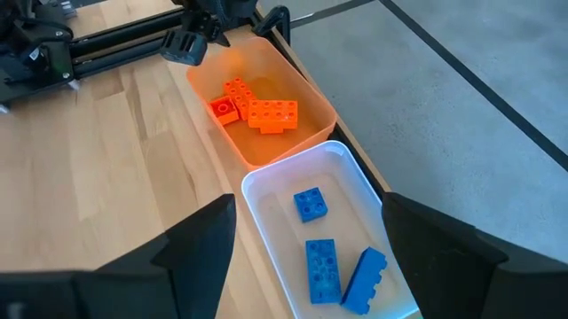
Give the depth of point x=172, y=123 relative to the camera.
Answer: 43 cm
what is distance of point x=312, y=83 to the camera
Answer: 45 cm
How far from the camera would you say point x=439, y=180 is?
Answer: 124 cm
